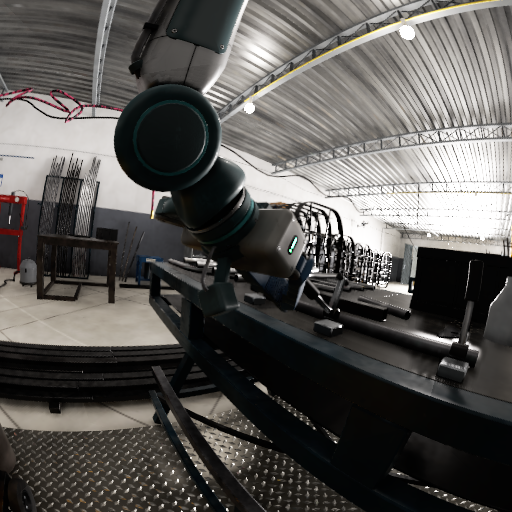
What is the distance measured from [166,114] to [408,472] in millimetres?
492

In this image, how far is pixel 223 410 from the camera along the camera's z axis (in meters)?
1.391

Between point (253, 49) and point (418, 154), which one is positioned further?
point (418, 154)

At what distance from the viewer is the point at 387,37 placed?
6.331ft

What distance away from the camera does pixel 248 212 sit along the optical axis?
20.2 cm

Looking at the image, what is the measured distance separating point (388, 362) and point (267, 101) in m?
5.031

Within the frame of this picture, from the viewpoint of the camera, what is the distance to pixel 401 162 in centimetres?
540.8

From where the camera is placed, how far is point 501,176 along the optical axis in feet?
12.459

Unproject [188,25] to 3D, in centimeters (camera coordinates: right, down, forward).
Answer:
(-4.5, -15.5, 10.9)

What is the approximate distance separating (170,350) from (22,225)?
189.49 inches

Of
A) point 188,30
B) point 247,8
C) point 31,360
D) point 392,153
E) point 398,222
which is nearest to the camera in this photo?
point 188,30

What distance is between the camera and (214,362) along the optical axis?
0.579 metres

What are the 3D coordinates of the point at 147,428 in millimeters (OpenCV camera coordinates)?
(-614, 976, 1060)

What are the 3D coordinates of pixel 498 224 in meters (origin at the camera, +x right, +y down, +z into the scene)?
(10.402, -1.351, 6.839)

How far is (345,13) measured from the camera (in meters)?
1.767

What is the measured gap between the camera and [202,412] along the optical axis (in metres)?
1.333

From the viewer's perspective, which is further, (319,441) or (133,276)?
(133,276)

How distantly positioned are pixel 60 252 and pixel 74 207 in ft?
3.739

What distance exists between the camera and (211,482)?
77.5cm

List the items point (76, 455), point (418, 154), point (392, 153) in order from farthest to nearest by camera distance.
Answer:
point (392, 153)
point (418, 154)
point (76, 455)

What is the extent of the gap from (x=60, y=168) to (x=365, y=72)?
6379mm

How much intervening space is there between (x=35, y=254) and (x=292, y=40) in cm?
646.2

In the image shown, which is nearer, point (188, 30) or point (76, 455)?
point (188, 30)
